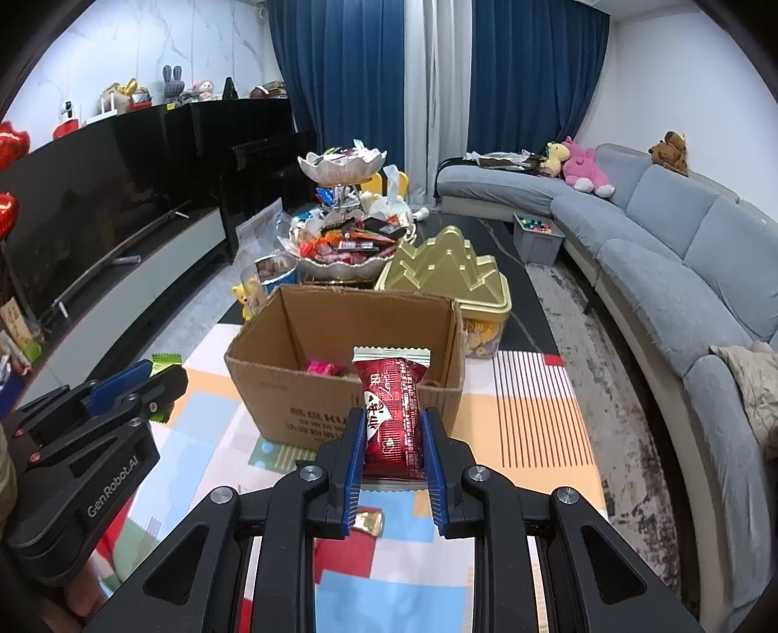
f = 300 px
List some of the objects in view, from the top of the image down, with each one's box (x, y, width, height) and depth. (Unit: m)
1. pink plush toy: [562, 136, 53, 63]; 1.653 m
2. gray plastic bin: [513, 212, 51, 54]; 1.540 m
3. gold lidded plastic container: [374, 226, 138, 132]; 0.414 m
4. brown cardboard box: [225, 285, 239, 164]; 0.357 m
5. gold wrapped candy: [354, 510, 30, 28]; 0.282 m

